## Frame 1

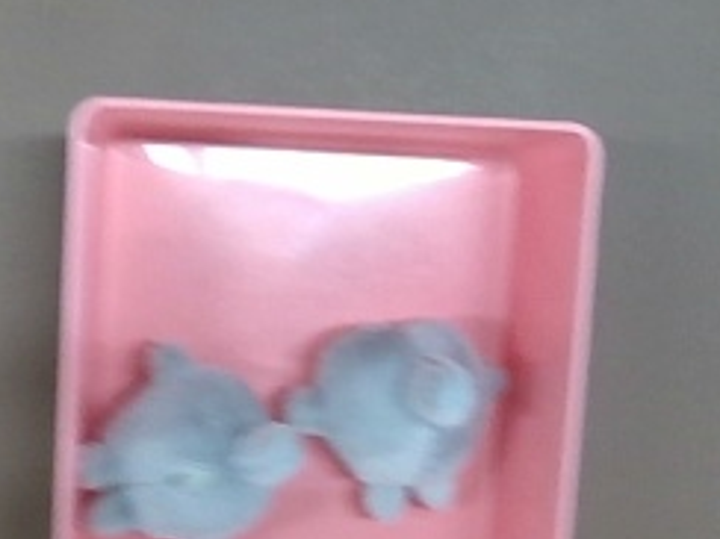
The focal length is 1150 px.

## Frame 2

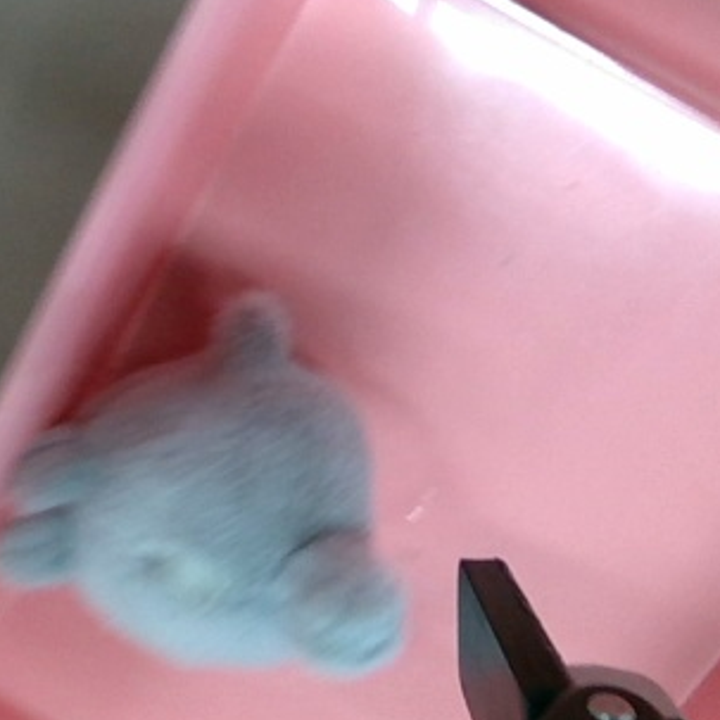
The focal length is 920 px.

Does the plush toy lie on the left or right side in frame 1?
Left
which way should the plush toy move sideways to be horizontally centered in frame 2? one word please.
Right
